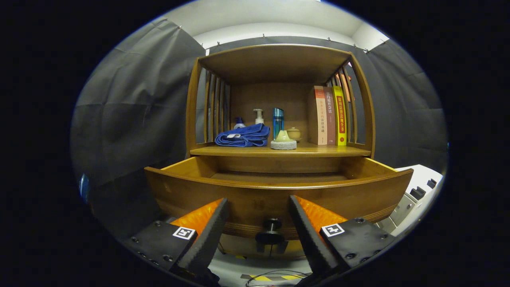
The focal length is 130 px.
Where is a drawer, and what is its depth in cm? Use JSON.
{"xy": [351, 184], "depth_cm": 13.5}
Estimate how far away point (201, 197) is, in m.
0.17
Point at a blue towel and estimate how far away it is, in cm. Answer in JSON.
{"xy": [252, 134], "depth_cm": 47.7}
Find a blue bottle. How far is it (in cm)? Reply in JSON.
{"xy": [277, 111], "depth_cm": 61.4}
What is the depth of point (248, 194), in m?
0.15
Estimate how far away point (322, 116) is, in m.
0.48
